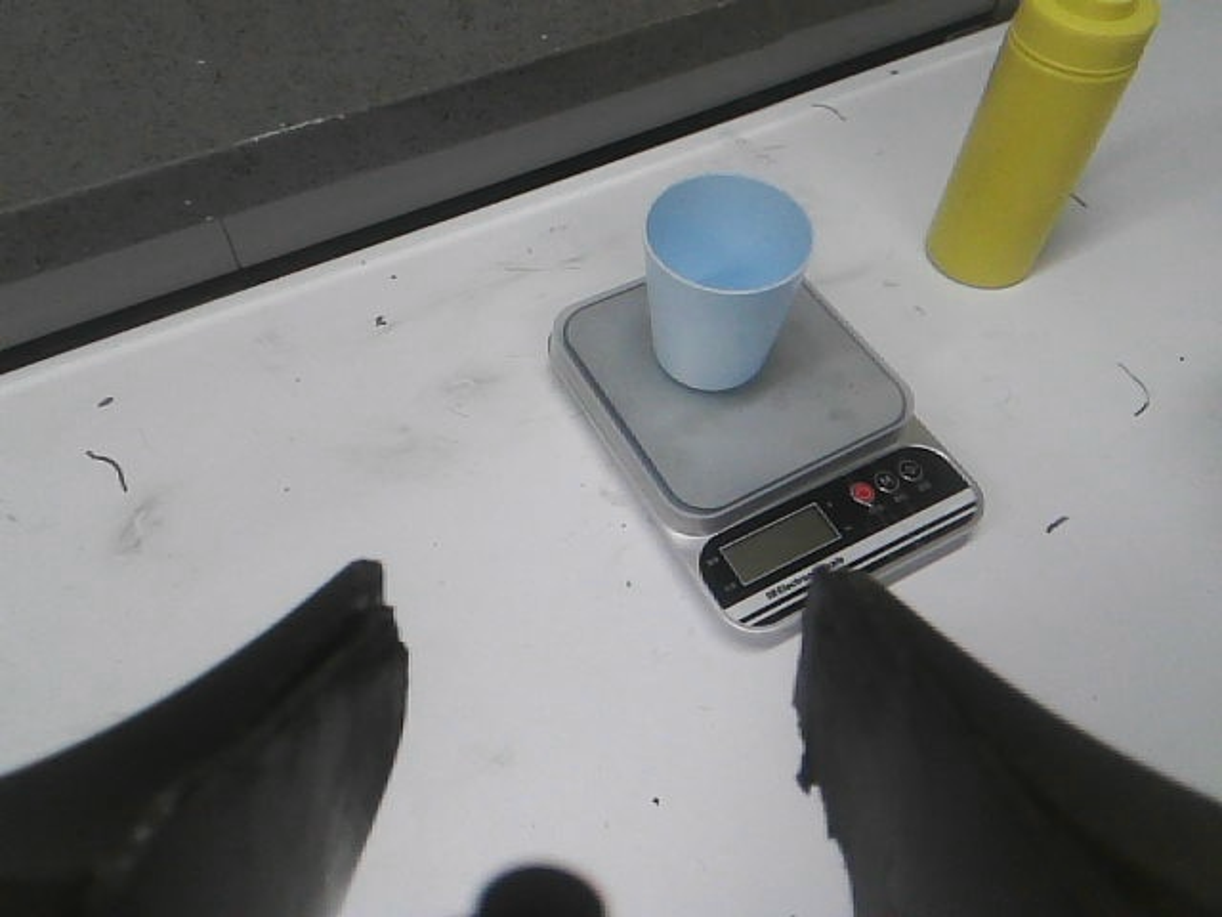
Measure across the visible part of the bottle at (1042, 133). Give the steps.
Physical span ≈ 6.2 cm
Edges: (979, 105), (1089, 155)
Span in pixels = √((1089 - 979)² + (155 - 105)²) = 121 px
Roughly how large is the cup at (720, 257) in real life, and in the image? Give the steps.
Physical span ≈ 9.9 cm
Edges: (676, 379), (749, 178)
Span in pixels = √((749 - 676)² + (379 - 178)²) = 214 px
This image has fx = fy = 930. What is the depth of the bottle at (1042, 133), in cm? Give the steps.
Depth = focal length × physical span / span in pixels = 930 × 6.2 / 121 = 47.7 cm
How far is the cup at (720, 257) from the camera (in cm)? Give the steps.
Depth = focal length × physical span / span in pixels = 930 × 9.9 / 214 = 43.0 cm
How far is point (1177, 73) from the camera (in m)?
0.702
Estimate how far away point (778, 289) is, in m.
0.389
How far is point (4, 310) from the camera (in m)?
0.489
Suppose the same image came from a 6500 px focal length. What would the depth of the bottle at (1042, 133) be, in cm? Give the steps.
Depth = focal length × physical span / span in pixels = 6500 × 6.2 / 121 = 333.1 cm
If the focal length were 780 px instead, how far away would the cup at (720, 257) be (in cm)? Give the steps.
Depth = focal length × physical span / span in pixels = 780 × 9.9 / 214 = 36.1 cm
